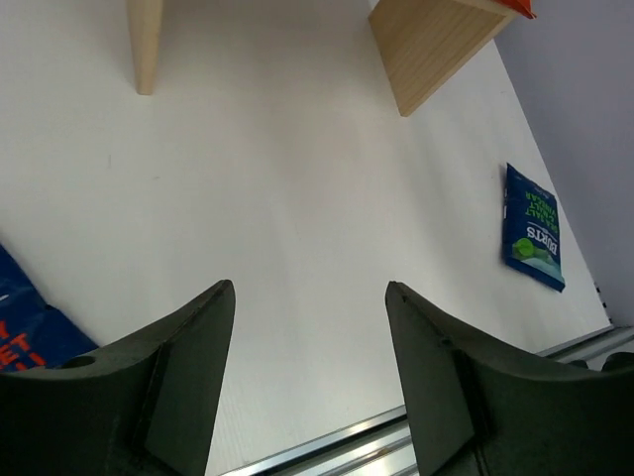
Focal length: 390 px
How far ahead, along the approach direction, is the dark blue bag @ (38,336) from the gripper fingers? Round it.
Roughly 5 centimetres.
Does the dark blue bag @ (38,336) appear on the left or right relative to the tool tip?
Looks like left.
